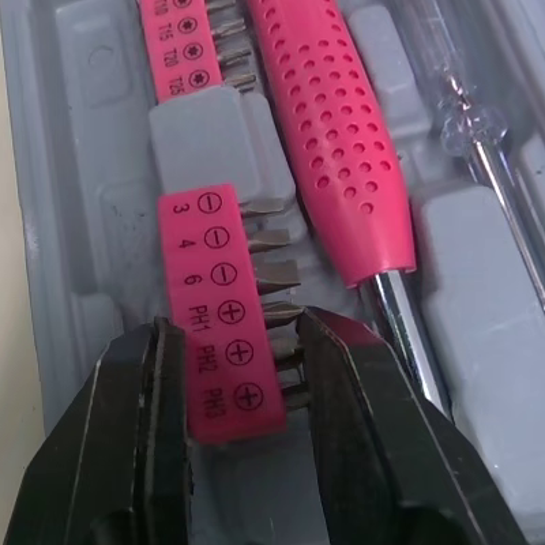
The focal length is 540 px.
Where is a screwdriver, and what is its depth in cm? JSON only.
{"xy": [337, 135], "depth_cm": 11.5}
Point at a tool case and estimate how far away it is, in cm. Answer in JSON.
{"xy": [100, 149], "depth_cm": 13.6}
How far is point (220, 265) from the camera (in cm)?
10.6
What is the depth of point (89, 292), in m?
0.122
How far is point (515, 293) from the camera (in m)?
0.104
